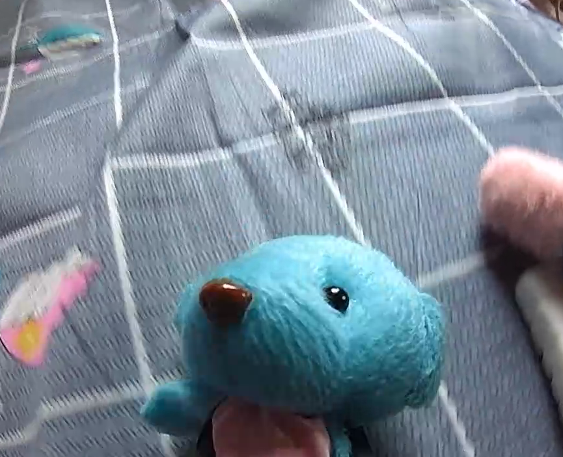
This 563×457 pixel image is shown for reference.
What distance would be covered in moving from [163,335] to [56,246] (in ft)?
0.266

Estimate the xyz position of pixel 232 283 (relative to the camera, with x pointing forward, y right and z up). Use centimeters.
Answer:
(8.0, -1.0, -1.1)

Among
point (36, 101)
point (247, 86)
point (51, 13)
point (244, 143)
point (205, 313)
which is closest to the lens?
point (205, 313)

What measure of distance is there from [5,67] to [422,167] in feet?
1.255

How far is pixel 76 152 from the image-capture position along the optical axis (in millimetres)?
219

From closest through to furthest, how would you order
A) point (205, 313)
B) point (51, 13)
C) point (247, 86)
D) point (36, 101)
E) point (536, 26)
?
point (205, 313)
point (247, 86)
point (36, 101)
point (536, 26)
point (51, 13)

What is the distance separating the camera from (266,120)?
0.225 meters

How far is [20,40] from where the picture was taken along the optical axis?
32.3 centimetres

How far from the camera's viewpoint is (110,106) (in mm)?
245

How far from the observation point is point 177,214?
0.602 feet

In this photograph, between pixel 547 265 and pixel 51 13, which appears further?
pixel 51 13

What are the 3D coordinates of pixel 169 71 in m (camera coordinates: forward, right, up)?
(0.241, -0.071, 0.106)

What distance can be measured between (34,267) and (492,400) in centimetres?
21.8

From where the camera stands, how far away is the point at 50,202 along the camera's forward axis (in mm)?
196

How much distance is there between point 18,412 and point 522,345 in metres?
0.220

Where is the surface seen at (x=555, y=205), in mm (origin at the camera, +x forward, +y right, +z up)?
(138, 112, 16)

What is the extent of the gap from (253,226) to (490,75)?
0.226 metres

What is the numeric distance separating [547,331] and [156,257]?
0.171 metres

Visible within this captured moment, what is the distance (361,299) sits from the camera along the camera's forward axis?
3.61 inches

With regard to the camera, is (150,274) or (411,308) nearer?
(411,308)

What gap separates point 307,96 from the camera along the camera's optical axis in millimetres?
239

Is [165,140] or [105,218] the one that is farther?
[165,140]

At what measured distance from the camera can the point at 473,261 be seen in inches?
6.77
